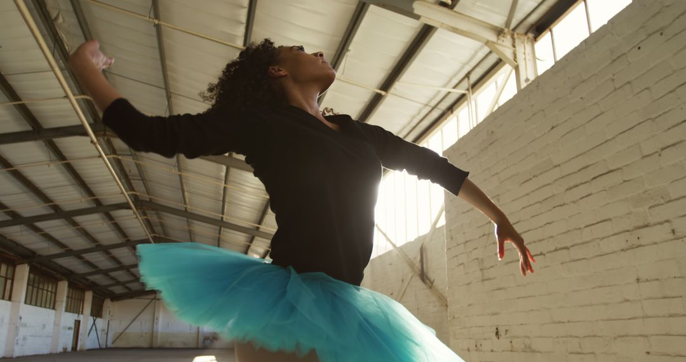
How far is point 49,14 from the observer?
231 inches

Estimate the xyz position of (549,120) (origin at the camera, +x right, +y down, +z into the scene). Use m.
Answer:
(1.43, -0.41, 3.55)

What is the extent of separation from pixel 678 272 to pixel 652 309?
262mm

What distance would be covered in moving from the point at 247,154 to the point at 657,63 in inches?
100

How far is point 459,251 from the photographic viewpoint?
457 cm

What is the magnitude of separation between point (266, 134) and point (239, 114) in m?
0.07

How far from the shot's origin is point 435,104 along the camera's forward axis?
6812mm

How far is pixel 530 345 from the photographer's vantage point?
3.58 m

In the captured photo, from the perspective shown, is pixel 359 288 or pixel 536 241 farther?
pixel 536 241

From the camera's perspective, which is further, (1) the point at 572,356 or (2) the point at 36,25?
(2) the point at 36,25

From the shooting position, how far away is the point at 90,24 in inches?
244

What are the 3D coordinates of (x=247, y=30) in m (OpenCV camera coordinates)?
(-1.06, -1.67, 5.69)

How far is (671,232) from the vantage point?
2584 mm

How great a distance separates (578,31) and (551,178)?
1.69m

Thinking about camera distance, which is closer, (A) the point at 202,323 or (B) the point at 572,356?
(A) the point at 202,323

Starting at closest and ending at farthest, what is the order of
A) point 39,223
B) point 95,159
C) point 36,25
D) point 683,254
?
point 683,254
point 36,25
point 95,159
point 39,223

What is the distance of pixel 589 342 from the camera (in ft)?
10.1

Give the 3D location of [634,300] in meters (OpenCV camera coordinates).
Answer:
(1.58, 0.64, 2.78)

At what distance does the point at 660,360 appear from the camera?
2609 millimetres

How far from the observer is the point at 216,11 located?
5.54 m

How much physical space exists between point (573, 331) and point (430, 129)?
175 inches

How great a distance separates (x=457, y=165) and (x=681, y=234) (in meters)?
2.28

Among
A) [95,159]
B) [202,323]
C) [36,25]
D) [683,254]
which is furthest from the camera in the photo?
[95,159]
